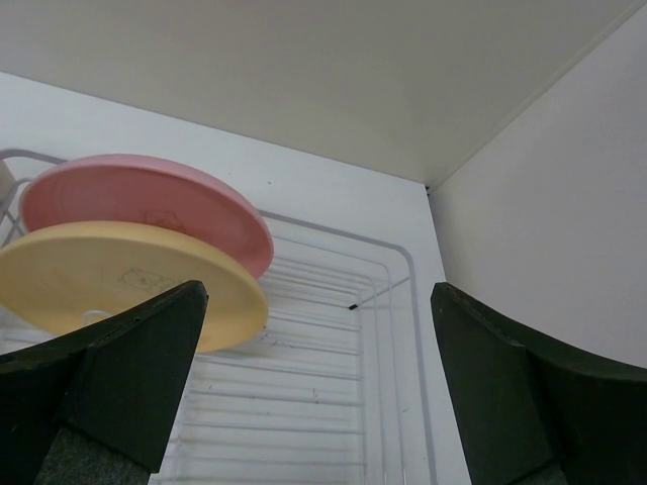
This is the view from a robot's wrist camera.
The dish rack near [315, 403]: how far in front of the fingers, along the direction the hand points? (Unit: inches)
2.4 in.
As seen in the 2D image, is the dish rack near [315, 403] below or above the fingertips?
Below.
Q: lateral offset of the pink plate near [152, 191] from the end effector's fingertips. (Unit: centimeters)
Left: 12.8 cm.
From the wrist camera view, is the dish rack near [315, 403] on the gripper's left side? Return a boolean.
True
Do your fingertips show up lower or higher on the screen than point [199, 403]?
Higher.
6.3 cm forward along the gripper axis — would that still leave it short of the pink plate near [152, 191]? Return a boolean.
True
